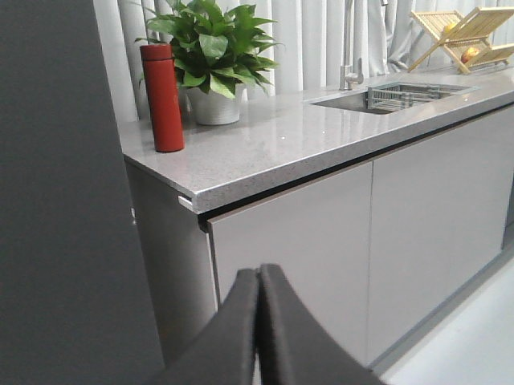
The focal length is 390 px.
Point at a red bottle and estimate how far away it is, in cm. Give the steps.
Location: (156, 55)
Endpoints: (155, 44), (171, 151)
Size in pixels = sqrt((171 - 155)**2 + (151 - 44)**2) = 108 px
Physical size ~ 22.5 cm
Distance from the camera = focal length * physical size / size in pixels = 390 * 22.5 / 108 = 81.2 cm
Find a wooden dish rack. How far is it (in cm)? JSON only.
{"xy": [474, 28], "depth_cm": 195.6}
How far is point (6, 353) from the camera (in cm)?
52.9
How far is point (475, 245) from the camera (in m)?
1.556
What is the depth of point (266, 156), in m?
0.831
